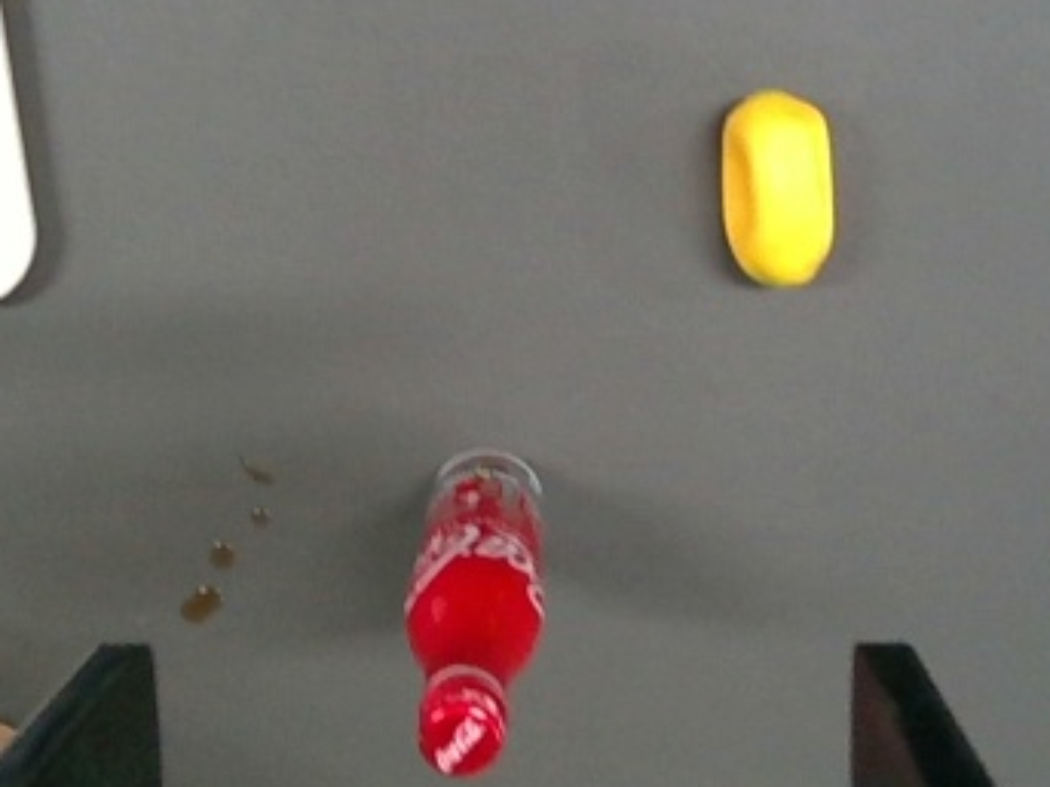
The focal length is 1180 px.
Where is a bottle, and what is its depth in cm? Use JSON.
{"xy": [479, 613], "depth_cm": 41.8}
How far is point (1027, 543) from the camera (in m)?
0.565
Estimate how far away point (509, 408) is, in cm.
54.3
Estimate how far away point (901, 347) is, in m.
0.542
